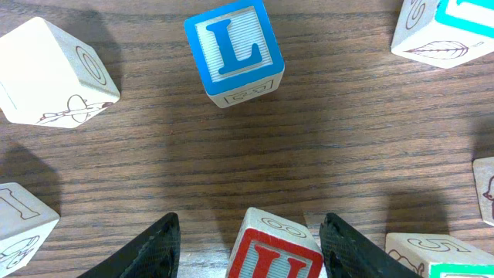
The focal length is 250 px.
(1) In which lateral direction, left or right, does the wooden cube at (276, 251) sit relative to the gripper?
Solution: right
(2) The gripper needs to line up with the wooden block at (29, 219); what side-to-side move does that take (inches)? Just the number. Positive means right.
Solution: -3.7
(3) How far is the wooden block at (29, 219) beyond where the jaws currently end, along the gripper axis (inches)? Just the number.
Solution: 0.4
